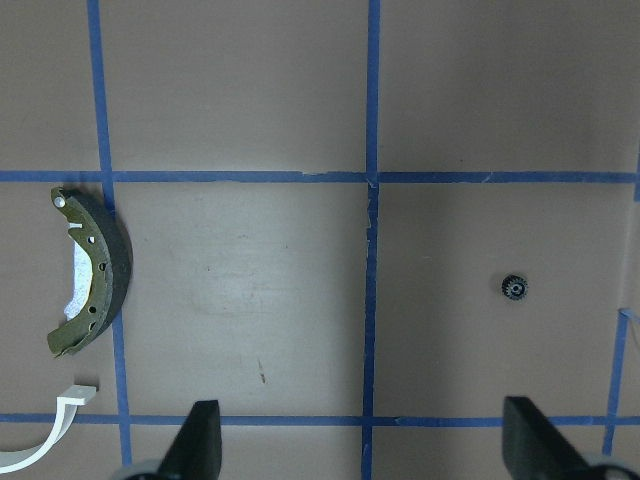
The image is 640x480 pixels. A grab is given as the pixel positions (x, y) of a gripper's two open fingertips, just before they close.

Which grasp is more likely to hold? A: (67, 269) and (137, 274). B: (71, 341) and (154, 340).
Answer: A

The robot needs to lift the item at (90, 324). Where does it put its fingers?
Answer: [[66, 271], [138, 280]]

